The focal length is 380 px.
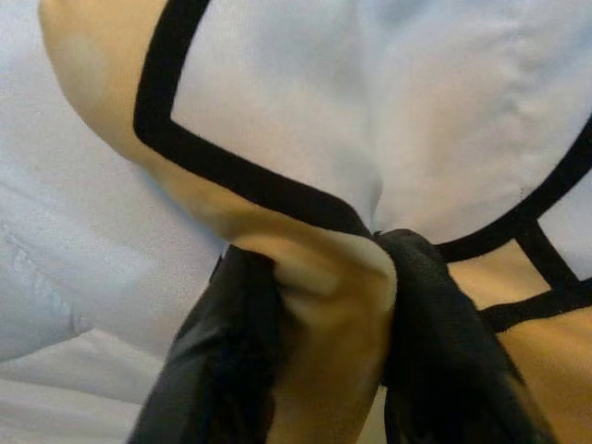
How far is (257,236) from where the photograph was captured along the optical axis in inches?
2.51

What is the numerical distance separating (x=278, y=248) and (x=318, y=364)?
2.5 cm

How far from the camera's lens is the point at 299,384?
0.071m

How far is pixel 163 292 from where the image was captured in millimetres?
104

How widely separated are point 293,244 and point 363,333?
0.020 meters

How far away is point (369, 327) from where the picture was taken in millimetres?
66

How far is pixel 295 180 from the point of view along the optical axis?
0.067 meters

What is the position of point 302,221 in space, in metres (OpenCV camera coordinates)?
(0.001, 0.001, 0.066)

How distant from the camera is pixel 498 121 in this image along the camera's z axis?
8.9cm

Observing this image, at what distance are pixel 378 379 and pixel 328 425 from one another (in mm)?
15

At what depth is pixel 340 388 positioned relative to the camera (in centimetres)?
7.0

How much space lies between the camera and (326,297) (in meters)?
0.065

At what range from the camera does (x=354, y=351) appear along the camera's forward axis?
0.221ft

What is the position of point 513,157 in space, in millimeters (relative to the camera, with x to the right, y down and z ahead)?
(54, -15, 91)

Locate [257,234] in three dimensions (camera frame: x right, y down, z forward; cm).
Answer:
(-0.6, 0.3, 6.4)

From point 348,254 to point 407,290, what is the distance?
1.1 centimetres
